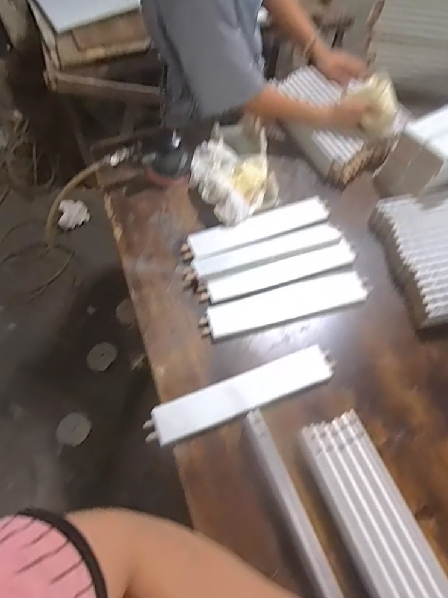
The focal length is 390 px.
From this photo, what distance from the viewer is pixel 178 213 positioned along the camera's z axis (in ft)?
2.656

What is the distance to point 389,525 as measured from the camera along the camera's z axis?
493 mm

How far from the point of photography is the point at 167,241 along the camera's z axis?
0.782 metres

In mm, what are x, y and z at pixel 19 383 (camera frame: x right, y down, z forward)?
(-839, 347, 1588)

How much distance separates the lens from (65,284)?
179.4cm

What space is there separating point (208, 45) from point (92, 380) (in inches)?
49.91

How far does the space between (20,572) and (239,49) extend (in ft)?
2.769

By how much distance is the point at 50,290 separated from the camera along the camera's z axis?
5.872ft

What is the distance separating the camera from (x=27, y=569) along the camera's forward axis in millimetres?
237

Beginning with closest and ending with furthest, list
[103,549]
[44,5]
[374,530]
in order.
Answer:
[103,549], [374,530], [44,5]

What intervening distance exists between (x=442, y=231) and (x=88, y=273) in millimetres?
1482

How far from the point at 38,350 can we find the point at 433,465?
61.44 inches

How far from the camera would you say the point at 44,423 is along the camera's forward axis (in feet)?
4.833

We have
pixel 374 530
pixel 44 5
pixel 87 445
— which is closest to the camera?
pixel 374 530

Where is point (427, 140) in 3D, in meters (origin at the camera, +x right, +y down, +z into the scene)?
(0.372, -0.289, 0.709)

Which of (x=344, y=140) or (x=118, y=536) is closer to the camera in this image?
(x=118, y=536)

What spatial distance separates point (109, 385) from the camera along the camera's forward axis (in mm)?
1558

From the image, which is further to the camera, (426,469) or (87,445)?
(87,445)

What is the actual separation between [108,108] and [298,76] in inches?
51.34

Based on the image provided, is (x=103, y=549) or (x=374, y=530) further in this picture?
(x=374, y=530)

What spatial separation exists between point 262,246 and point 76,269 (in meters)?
1.312

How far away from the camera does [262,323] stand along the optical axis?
686mm

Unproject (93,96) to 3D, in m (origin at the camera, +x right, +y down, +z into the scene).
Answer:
(-0.577, -0.896, 1.713)
